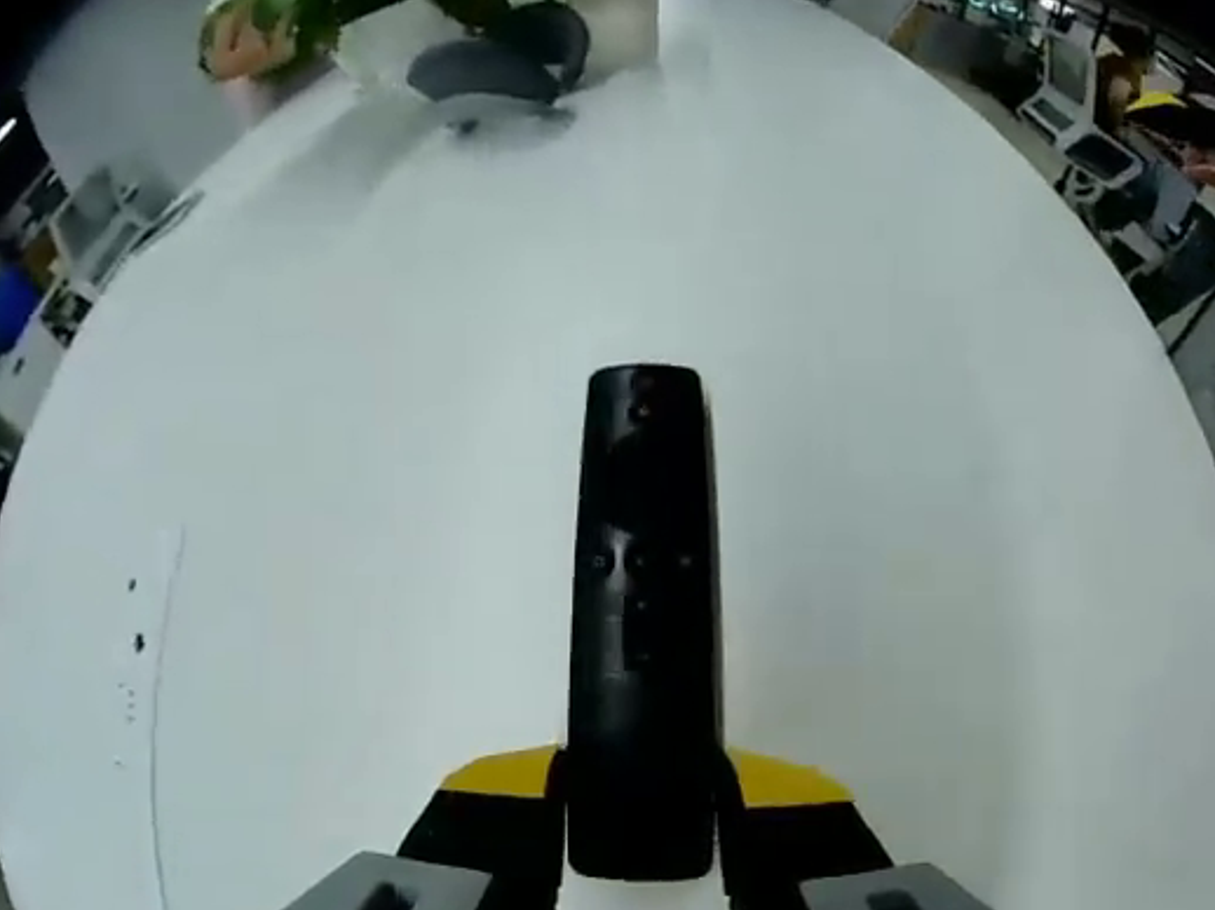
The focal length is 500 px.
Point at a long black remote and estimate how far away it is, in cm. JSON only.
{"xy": [641, 709], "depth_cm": 11.3}
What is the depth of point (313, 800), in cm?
12.2
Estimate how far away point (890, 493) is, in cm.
16.0
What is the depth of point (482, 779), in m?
0.082
